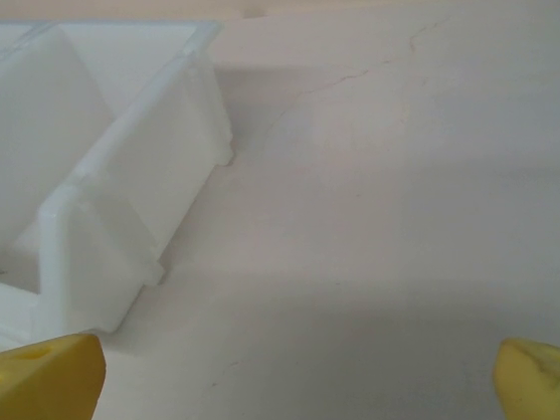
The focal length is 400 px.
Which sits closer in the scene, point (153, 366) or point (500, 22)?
point (153, 366)

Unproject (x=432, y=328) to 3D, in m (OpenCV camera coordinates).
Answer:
(0.066, 0.051, 0.166)

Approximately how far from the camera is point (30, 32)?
257mm

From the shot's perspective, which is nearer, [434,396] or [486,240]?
[434,396]

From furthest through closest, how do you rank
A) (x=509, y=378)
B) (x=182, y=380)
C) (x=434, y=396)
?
(x=182, y=380) > (x=434, y=396) > (x=509, y=378)

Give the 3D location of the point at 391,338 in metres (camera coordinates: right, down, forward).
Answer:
(0.048, 0.055, 0.167)

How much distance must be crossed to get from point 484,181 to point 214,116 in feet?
0.523

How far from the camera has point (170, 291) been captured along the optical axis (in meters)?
0.204

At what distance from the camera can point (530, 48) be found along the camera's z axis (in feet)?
0.944

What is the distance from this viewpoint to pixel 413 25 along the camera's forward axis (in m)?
0.337

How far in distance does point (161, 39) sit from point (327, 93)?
0.120 metres

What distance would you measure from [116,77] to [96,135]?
0.145 ft

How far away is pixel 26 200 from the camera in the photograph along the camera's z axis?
248mm

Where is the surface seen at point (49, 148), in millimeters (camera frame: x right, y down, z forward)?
(-149, -40, 259)

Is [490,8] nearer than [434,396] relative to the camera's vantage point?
No

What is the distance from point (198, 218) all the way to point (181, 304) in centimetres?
5.6

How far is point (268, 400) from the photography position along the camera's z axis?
6.29 inches

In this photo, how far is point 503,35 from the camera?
0.305m

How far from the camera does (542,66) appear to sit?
0.888 feet

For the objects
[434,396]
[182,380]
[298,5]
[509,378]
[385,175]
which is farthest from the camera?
[298,5]

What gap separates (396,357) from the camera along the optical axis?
16.1 cm

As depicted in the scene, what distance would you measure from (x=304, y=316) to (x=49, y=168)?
0.641ft

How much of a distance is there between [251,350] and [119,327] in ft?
0.230
